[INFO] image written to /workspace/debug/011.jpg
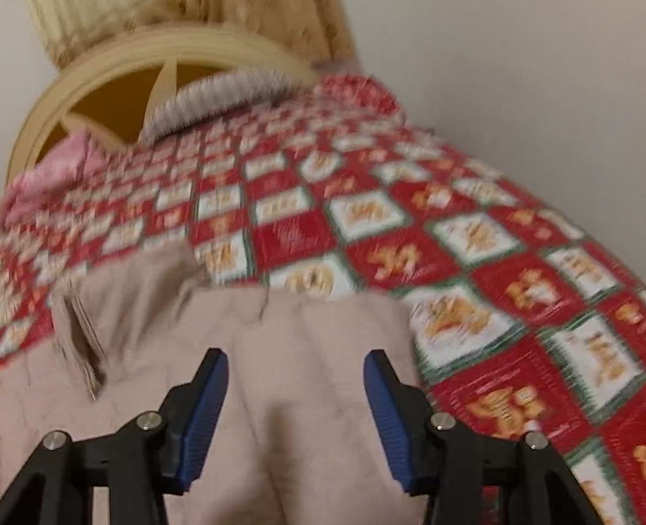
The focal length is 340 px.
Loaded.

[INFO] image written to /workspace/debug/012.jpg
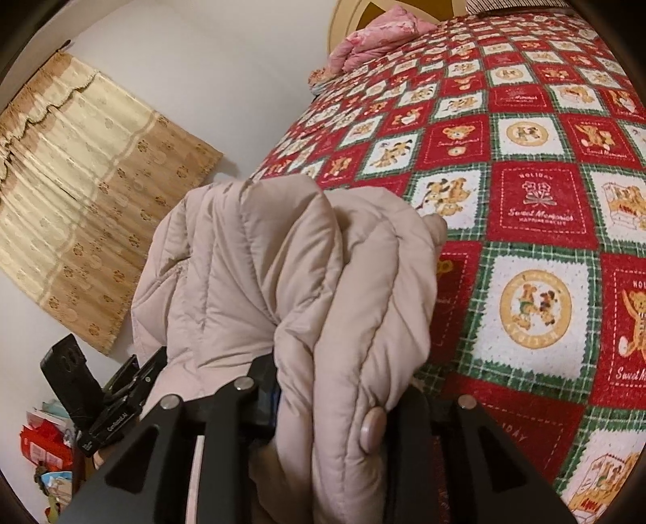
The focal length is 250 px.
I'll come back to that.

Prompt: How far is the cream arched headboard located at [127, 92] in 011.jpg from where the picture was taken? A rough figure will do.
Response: 123cm

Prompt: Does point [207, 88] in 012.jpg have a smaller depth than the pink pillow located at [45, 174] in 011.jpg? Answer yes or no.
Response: no

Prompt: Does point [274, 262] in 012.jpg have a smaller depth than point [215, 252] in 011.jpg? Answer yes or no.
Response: yes

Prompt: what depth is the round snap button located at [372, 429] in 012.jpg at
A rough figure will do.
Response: 6cm

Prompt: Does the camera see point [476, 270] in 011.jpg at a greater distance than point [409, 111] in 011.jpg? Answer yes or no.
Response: no

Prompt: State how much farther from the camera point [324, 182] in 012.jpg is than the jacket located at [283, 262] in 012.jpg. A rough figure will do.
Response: 28cm

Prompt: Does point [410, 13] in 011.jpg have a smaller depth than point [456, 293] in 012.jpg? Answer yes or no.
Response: no

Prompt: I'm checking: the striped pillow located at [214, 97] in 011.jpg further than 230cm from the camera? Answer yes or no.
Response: no

